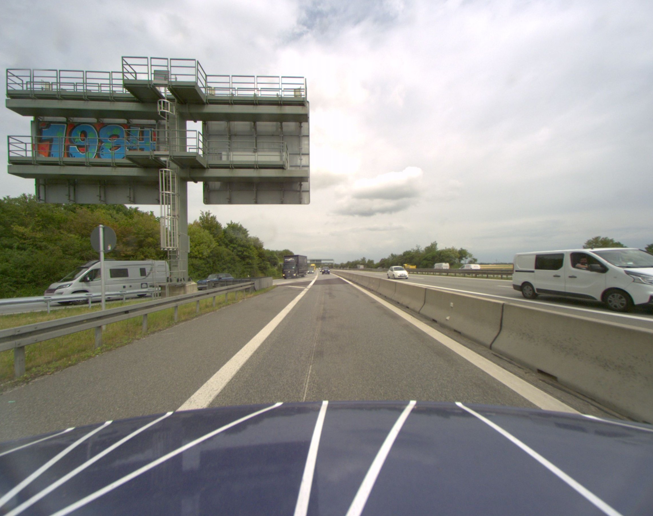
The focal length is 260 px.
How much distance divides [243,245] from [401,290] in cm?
3421

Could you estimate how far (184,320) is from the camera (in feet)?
28.0

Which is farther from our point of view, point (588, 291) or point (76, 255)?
point (76, 255)

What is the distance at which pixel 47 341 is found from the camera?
4224mm

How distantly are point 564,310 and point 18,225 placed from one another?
3474cm

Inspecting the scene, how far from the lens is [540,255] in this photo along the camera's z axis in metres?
10.4

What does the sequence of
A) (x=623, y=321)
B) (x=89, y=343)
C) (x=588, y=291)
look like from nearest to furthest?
(x=89, y=343), (x=623, y=321), (x=588, y=291)

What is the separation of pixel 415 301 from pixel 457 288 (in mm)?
9804

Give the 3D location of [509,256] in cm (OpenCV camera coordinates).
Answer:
(873, -6, 1243)

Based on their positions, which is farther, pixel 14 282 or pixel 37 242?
pixel 37 242

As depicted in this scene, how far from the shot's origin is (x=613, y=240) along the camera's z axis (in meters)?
65.2

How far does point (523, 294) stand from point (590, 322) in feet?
13.9

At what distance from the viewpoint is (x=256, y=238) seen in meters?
50.7

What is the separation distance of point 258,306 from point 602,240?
89727 millimetres

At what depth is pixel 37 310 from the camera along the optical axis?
511 inches

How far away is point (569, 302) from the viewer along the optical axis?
349 inches

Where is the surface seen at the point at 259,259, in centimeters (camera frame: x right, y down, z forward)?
(-1287, 41, 4923)

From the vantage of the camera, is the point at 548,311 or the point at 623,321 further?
the point at 548,311

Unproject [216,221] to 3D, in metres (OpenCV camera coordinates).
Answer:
(-16.45, -5.38, 38.77)

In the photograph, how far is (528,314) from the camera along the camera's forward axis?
799 cm

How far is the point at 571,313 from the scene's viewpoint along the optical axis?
813cm

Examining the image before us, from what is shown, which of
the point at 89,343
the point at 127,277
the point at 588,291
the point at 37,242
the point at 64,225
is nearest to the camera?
the point at 89,343

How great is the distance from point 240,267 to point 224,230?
667 cm
